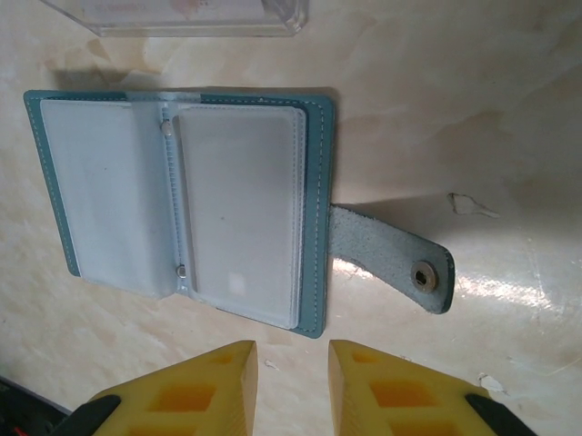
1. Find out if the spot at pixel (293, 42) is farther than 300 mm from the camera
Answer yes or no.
no
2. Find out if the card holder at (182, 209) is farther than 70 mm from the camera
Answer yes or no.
yes
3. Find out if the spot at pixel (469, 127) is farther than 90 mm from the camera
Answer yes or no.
yes
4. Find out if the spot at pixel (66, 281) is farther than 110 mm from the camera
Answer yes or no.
yes
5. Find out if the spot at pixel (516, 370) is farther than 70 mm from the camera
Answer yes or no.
yes
